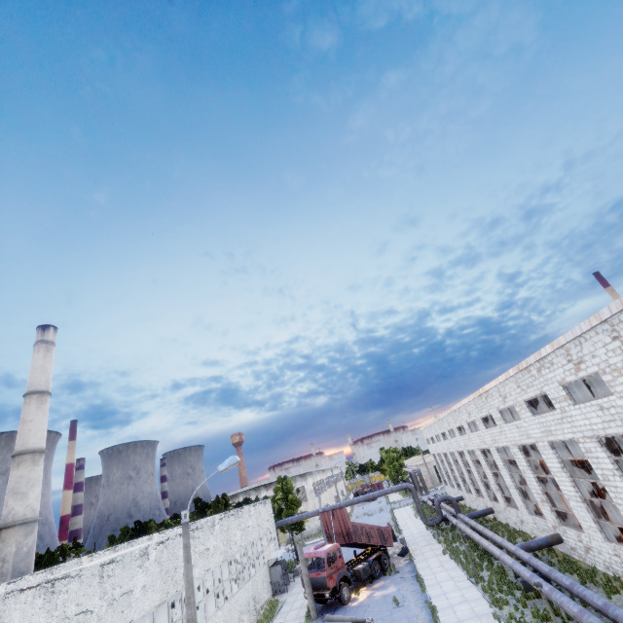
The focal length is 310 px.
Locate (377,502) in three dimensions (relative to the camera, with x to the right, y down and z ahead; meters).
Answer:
(15.15, 44.10, 71.81)

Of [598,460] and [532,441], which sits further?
[532,441]

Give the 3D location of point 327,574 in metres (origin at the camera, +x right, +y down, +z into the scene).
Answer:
(1.19, 19.56, 23.14)

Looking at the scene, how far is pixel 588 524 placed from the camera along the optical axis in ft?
57.4

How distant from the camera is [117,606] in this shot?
1408 centimetres

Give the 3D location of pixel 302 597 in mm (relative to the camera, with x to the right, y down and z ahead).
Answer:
(-819, 25294, 27578)

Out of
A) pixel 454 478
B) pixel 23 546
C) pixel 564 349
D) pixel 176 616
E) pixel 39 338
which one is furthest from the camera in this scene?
pixel 454 478

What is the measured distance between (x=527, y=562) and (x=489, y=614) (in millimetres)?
4180

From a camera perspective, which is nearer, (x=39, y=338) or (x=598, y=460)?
(x=598, y=460)

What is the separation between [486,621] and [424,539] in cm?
1914

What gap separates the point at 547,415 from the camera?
1798 cm

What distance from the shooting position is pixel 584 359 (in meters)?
14.0

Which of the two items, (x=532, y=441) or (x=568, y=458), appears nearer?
(x=568, y=458)

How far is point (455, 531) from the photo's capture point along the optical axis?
108ft

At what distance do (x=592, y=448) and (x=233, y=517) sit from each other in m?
26.2

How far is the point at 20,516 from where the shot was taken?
28.6 m

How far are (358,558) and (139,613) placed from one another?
18906 mm

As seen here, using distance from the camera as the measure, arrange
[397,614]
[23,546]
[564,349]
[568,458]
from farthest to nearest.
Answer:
[23,546] → [397,614] → [568,458] → [564,349]

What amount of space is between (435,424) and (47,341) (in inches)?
2045

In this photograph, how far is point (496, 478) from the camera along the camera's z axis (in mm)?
30125

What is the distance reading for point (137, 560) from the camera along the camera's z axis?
15961 mm

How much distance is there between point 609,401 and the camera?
43.7 ft

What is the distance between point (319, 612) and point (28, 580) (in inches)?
991
